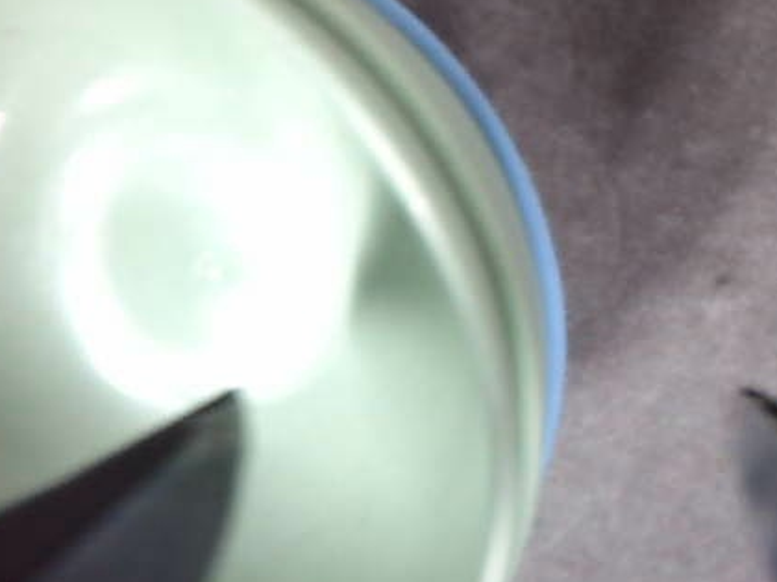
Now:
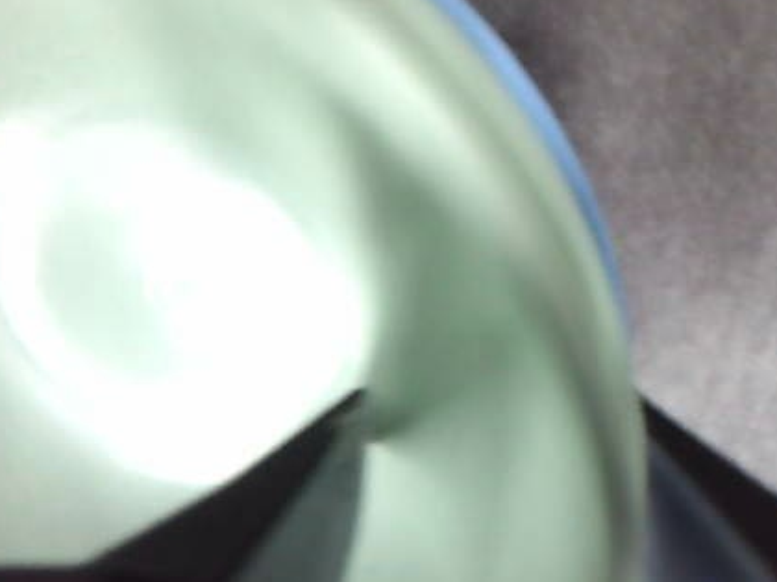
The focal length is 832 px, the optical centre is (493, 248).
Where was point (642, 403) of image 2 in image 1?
on the gripper
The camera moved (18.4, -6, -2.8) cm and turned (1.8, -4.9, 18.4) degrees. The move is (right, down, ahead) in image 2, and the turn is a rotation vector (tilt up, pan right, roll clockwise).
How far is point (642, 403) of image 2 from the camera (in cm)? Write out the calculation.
Match in image 1: it moves with the camera, so can't triangulate
Depth by eye ~ 12.6 cm
